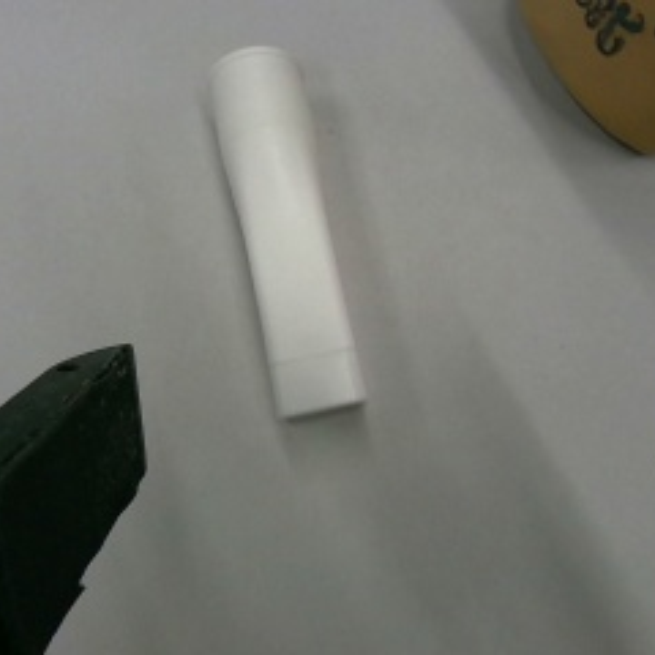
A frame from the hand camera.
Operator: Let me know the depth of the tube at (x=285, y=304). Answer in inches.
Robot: about 6 inches
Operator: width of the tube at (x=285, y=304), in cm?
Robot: about 2 centimetres
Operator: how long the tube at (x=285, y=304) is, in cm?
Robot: about 9 centimetres
